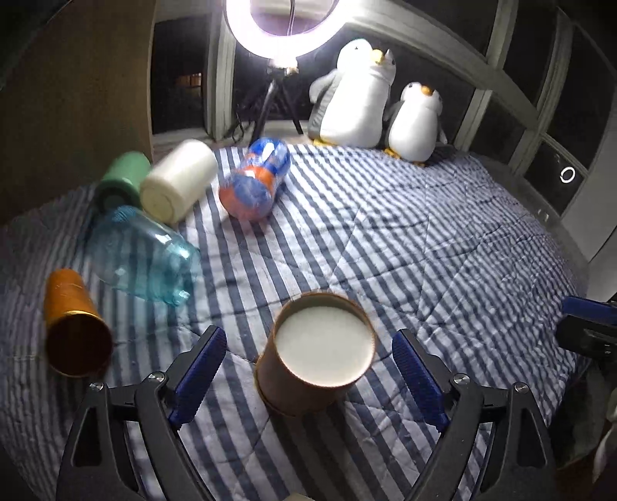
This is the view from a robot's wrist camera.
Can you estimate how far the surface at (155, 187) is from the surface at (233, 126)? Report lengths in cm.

The real-world distance between the surface at (233, 126) and the surface at (155, 187) is approximately 33.5 centimeters.

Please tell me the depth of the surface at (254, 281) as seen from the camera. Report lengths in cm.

Relative to the camera, the surface at (254, 281) sits at a depth of 22.6 centimeters.

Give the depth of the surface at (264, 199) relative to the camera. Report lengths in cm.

The z-distance from the camera to the surface at (264, 199) is 25.4 centimeters.

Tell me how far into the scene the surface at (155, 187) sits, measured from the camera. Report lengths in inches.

In camera coordinates, the surface at (155, 187) has a depth of 8.5 inches.

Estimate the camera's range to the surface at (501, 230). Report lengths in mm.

The surface at (501, 230) is at a depth of 366 millimeters.

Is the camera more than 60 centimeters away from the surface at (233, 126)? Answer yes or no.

No

